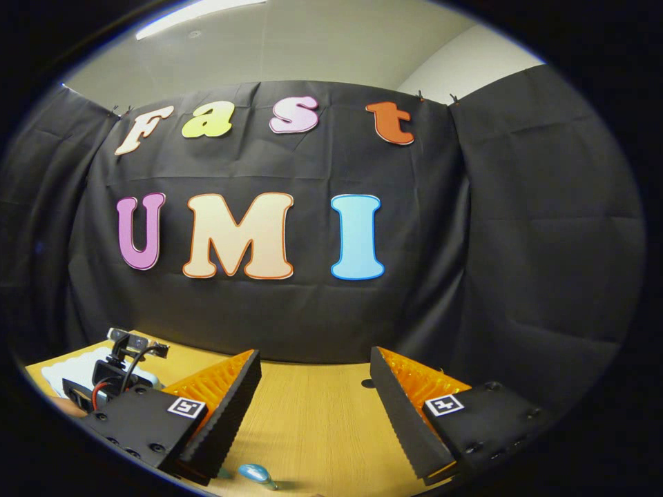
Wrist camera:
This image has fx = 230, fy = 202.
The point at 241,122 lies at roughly 0.723 metres from the camera.
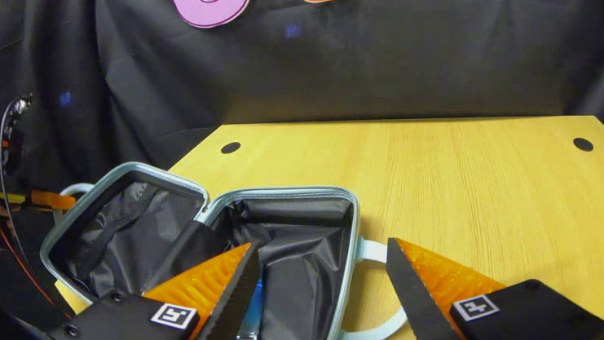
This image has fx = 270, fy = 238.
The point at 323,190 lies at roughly 0.357 metres from the camera.
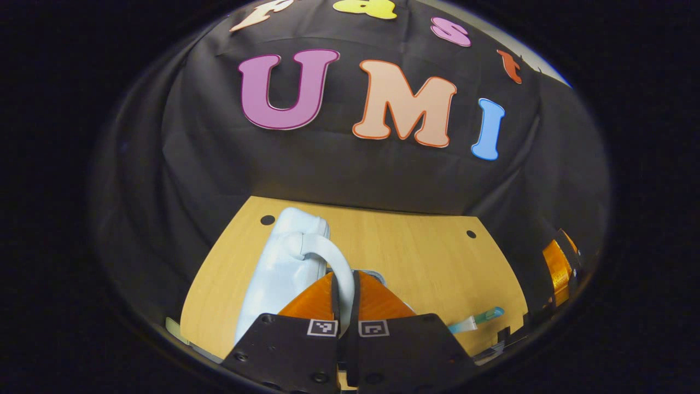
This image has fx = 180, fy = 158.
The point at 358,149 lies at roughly 0.523 metres from the camera.
